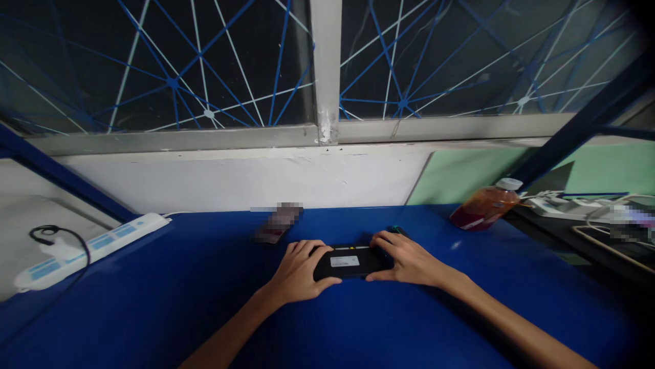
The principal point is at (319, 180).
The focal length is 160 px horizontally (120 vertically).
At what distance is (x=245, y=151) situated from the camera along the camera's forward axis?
1.353 ft

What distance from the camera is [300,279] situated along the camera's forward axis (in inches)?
10.28

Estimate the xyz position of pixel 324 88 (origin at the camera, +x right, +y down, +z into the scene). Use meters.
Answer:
(0.011, -0.257, 0.332)

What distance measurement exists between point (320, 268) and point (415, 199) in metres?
0.392

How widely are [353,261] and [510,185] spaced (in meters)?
0.369

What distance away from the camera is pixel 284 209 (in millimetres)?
443

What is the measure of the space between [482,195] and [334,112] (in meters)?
0.413

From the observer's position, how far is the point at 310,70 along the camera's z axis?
31.8 cm

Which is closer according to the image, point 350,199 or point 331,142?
point 331,142

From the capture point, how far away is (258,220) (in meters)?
0.398

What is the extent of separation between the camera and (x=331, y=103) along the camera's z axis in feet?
1.167

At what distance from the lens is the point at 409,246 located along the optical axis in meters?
0.282

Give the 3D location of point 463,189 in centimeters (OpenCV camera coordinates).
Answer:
(43.4, 3.5, 47.4)

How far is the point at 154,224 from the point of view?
0.450 meters

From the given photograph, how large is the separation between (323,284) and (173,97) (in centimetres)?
59.5

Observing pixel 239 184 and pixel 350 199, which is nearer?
pixel 239 184

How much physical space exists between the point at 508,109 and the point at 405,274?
23.72 inches

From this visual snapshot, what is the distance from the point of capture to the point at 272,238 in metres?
0.386

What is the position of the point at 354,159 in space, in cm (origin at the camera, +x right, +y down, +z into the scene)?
(8.7, -6.9, 38.6)

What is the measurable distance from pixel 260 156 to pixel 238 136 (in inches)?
4.30
